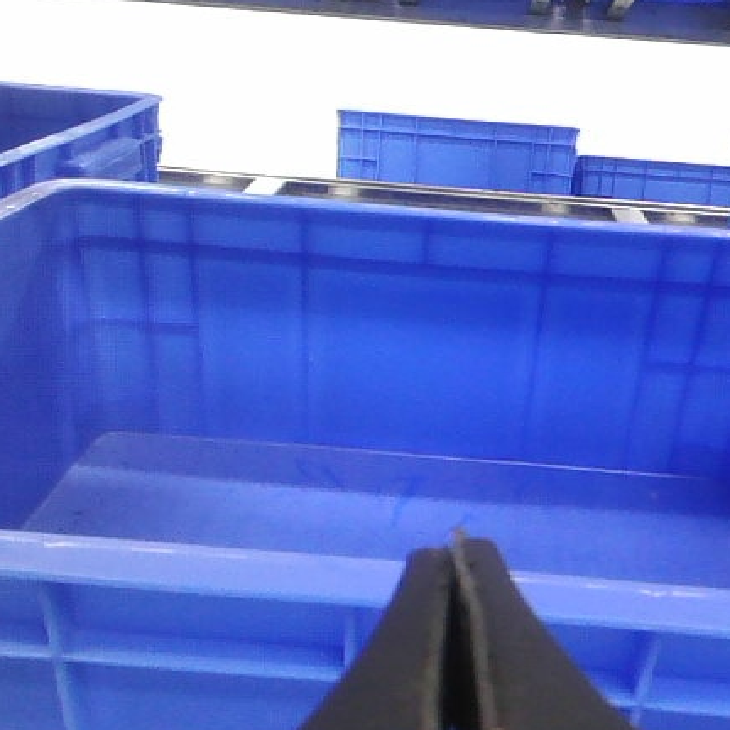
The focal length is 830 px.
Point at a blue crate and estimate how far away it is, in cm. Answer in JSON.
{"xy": [381, 146], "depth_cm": 138.7}
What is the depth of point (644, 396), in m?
0.493
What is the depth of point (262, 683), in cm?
20.0
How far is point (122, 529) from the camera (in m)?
0.438
